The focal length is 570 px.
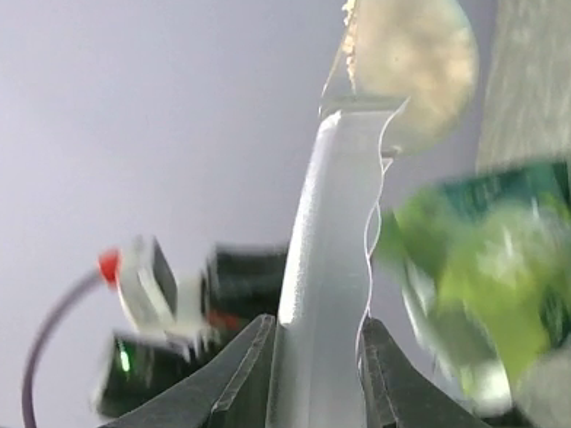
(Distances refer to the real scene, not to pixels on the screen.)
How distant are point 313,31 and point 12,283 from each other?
55.5 cm

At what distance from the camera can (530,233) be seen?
316 millimetres

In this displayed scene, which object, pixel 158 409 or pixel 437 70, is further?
pixel 437 70

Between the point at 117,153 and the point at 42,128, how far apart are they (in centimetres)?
10.3

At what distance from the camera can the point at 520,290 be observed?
0.294 meters

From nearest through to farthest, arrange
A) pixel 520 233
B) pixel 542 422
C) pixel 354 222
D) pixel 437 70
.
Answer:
pixel 354 222 < pixel 437 70 < pixel 520 233 < pixel 542 422

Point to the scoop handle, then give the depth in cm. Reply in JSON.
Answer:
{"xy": [325, 334], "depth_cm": 13.9}

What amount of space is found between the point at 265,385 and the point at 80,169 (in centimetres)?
75.9

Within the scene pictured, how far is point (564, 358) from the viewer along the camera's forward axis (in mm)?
501

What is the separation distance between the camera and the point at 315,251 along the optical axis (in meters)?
0.151

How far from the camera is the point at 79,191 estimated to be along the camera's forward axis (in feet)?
2.713

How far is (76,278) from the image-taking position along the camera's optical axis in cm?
84.9

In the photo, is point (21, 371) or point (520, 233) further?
point (21, 371)

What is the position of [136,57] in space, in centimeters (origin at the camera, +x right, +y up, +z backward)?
(-19.8, 20.8, -80.3)

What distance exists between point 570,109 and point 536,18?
0.149 m

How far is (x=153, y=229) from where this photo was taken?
82.3 centimetres

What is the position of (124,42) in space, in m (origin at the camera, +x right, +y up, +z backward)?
(-0.212, 0.226, -0.800)

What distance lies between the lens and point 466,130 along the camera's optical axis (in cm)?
81.2
